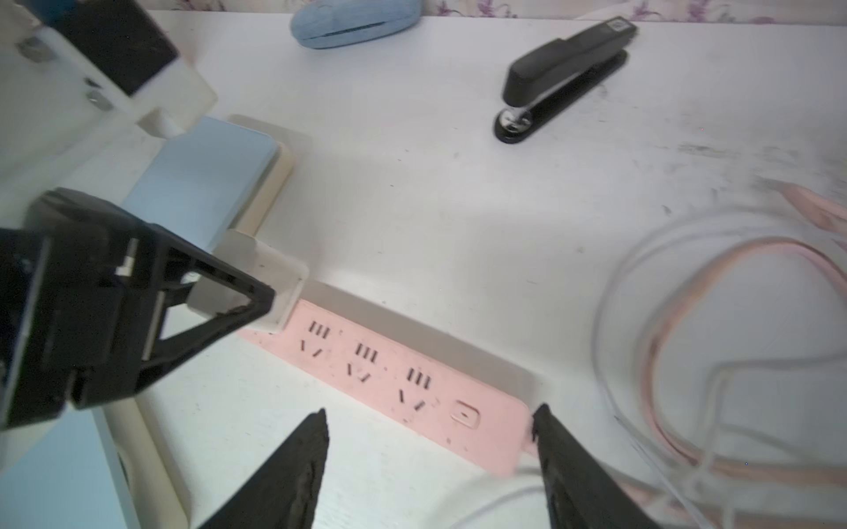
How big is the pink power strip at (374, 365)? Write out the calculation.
Real size: about 18.6 cm
Opposite edges: (289, 319), (523, 446)
Apparent size = sqrt((523 - 289)^2 + (446 - 319)^2) = 266 px
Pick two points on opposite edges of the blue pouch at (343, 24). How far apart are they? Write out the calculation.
Real size: about 14.9 cm
Opposite edges: (290, 24), (413, 24)
Apparent size = 413 - 290 = 123 px
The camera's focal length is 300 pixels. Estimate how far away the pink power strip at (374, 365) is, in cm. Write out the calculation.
Depth = focal length * real size / apparent size = 300 * 18.6 / 266 = 21.0 cm
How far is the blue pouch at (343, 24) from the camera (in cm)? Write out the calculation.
Depth = focal length * real size / apparent size = 300 * 14.9 / 123 = 36.3 cm
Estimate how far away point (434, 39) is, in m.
0.356
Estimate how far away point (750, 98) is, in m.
0.271
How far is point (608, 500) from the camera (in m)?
0.063
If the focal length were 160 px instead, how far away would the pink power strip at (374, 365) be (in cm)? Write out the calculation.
Depth = focal length * real size / apparent size = 160 * 18.6 / 266 = 11.2 cm
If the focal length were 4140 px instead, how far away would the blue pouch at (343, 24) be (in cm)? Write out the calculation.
Depth = focal length * real size / apparent size = 4140 * 14.9 / 123 = 501.5 cm
